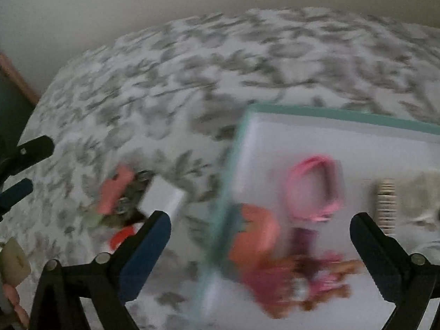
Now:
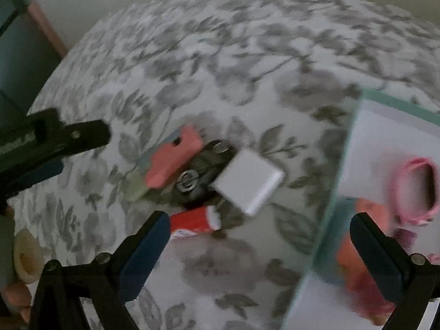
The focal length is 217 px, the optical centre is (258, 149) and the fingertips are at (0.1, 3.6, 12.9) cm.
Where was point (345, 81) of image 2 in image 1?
[243, 99]
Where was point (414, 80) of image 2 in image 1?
[320, 79]
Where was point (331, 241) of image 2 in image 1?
[223, 243]
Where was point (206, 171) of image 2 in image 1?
[133, 196]
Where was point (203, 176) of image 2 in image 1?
[132, 200]
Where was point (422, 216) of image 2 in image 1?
[315, 214]
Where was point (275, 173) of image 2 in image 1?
[177, 192]
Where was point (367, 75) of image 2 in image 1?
[266, 88]
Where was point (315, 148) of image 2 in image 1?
[217, 165]
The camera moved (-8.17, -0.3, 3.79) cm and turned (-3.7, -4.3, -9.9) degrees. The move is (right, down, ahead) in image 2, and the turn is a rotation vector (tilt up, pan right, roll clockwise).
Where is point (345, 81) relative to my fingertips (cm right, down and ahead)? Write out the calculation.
Match in image 1: (243, 99)
Lens distortion: too large to triangulate
Depth ≈ 21.6 cm
Right of the camera ≈ 9.6 cm
Down from the camera ≈ -7.5 cm
From the fingertips = (right, down, depth) − fingertips = (9.6, -7.5, 21.6) − (0.1, 3.6, 12.9) = (9.5, -11.1, 8.7) cm
Would the fingertips close on that exact spot? no
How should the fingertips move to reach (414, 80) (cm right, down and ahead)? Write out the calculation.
Match in image 1: (320, 79)
Lens distortion: too large to triangulate
Depth ≈ 21.0 cm
Right of the camera ≈ 19.6 cm
Down from the camera ≈ -8.7 cm
From the fingertips = (right, down, depth) − fingertips = (19.6, -8.7, 21.0) − (0.1, 3.6, 12.9) = (19.5, -12.3, 8.1) cm
Would the fingertips close on that exact spot? no
